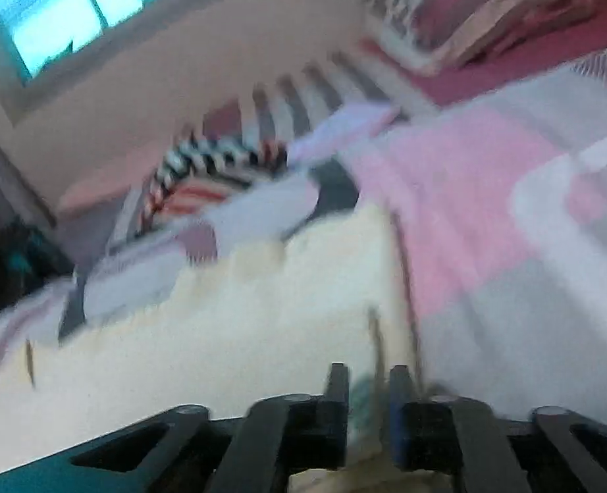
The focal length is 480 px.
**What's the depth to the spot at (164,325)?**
Approximately 283 millimeters.

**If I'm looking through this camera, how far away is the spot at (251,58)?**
Approximately 1721 millimeters.

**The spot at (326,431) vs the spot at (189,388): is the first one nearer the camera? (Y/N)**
Y.

